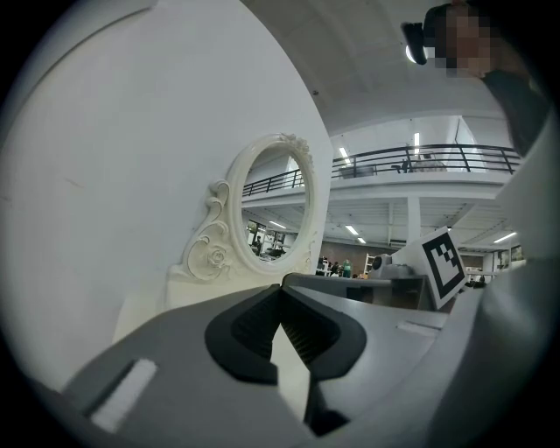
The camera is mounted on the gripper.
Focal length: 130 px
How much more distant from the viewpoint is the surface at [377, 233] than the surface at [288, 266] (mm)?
4075

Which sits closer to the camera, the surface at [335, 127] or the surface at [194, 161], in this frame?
surface at [194, 161]

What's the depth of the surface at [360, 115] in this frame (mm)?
3221

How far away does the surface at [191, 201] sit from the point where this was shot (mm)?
361

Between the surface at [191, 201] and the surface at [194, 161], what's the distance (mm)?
131

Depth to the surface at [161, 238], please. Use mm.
301

